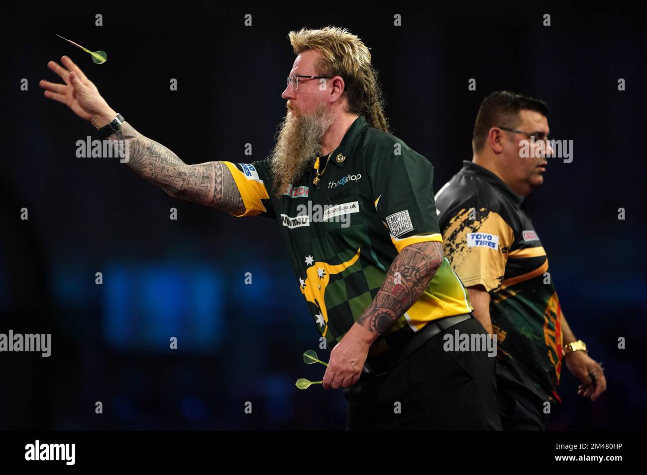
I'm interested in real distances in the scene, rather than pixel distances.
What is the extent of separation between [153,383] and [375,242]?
8.47ft

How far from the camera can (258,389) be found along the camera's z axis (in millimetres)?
4406

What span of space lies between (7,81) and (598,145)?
364 centimetres

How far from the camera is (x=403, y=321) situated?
226 centimetres

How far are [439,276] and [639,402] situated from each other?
284 cm

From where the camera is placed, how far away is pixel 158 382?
4.40 metres

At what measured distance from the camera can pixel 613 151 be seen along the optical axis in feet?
15.3

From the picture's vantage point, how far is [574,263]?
4.62 metres

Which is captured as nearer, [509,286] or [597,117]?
[509,286]

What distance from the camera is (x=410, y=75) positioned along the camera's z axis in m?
4.61

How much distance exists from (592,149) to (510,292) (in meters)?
2.14

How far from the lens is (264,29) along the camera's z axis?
4590 millimetres

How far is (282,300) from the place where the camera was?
14.8 ft

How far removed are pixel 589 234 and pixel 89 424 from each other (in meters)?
3.22

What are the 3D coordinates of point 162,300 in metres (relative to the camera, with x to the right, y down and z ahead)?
(-0.96, 0.38, 4.41)

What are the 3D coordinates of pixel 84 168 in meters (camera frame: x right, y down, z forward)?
(-1.45, -0.42, 4.46)

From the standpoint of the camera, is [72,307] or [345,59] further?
[72,307]

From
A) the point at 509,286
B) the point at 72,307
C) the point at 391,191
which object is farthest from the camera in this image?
the point at 72,307

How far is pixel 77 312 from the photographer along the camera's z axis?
432 centimetres

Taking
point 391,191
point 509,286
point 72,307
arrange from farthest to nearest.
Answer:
point 72,307
point 509,286
point 391,191

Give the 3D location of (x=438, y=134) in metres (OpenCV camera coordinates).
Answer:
(0.73, -0.65, 4.66)

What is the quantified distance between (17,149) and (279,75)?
5.37 ft

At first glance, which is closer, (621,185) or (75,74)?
(75,74)
